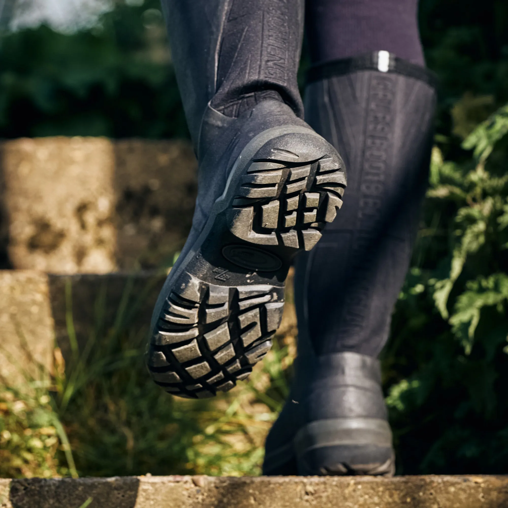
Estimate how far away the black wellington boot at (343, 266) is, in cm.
162.2
